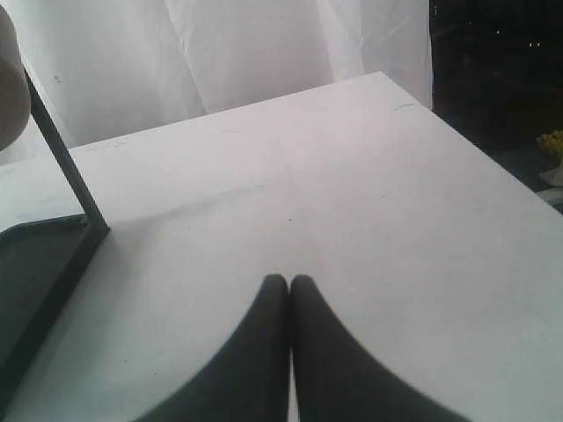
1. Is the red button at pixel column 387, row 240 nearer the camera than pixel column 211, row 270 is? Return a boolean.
I don't see a red button.
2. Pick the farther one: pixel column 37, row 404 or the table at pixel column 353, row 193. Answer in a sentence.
Given pixel column 37, row 404 and the table at pixel column 353, row 193, the farther one from the lens is the table at pixel column 353, row 193.
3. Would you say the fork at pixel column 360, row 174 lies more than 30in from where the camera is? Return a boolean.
I can't see the fork here.
